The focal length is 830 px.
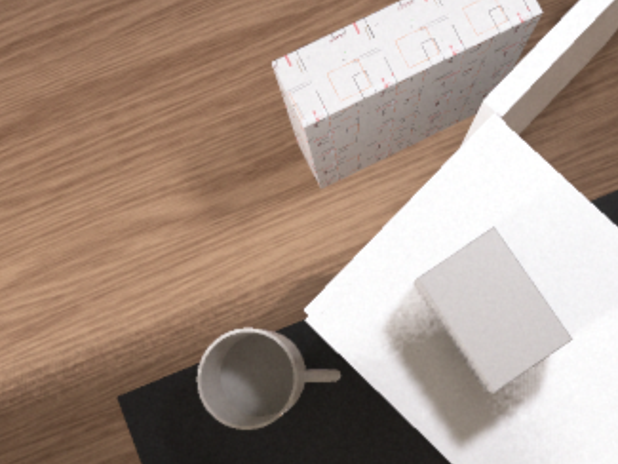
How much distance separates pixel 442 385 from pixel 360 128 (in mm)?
292

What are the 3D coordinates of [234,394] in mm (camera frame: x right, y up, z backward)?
(-73, -161, -825)

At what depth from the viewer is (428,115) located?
0.76m

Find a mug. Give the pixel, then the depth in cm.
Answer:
[253, 377], 82.6 cm

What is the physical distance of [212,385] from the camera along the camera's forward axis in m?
0.78

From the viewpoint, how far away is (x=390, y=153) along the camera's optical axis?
84.0 cm

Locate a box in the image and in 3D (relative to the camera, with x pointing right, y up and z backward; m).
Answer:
[407, 67], at (0.073, 0.121, -0.611)

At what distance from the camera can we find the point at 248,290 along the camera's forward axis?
2.767 feet

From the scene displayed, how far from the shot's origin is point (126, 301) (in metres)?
0.85

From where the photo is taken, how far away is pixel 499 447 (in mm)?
447

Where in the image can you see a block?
(491, 310)

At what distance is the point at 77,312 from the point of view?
33.54 inches

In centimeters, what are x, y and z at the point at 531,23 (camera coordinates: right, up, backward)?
(16.9, 15.8, -62.6)

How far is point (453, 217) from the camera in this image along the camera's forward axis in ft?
1.53
